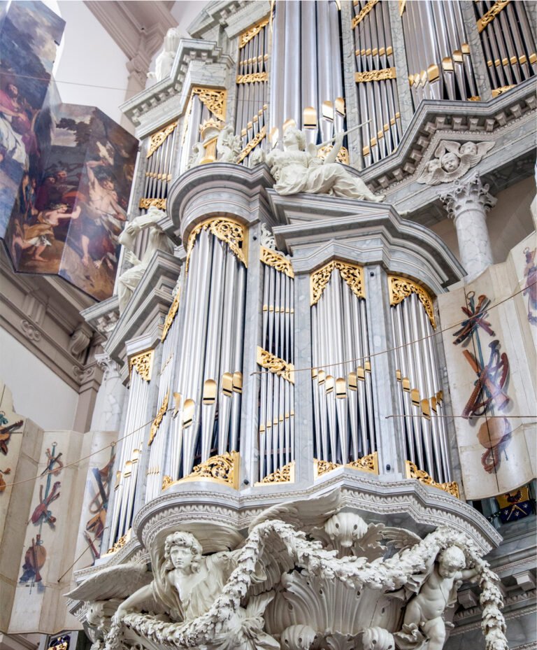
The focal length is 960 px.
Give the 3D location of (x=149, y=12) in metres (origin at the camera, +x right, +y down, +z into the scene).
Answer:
(-2.68, -7.05, 21.80)

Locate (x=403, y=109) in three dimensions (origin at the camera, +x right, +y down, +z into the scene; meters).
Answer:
(1.91, -3.04, 13.63)

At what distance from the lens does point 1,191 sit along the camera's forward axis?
14.7 m

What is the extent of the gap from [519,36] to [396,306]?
218 inches

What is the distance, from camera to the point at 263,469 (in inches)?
333

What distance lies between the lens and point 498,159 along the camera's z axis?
12.1m

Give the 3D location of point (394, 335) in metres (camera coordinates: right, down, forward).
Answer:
(1.22, 0.10, 9.30)

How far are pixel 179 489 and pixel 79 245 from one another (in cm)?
839

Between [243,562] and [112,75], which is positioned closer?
[243,562]

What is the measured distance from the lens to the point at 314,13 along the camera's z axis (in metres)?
15.6

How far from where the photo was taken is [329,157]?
11273mm

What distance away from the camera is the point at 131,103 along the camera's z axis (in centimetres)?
1814

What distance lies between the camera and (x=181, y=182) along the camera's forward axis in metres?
10.9

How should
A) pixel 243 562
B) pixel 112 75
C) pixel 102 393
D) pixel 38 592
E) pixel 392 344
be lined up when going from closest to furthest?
1. pixel 243 562
2. pixel 392 344
3. pixel 38 592
4. pixel 102 393
5. pixel 112 75

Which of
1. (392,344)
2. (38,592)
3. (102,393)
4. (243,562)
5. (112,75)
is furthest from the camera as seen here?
(112,75)

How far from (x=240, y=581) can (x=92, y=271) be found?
9.21 m

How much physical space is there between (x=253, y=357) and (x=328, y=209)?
211 centimetres

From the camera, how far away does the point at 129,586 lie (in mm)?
8734

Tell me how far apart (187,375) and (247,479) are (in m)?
1.32

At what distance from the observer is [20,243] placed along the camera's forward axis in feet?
49.9

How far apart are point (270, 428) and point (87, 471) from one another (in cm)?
428

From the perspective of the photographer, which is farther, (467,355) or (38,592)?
(38,592)

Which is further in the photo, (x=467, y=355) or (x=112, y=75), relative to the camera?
(x=112, y=75)
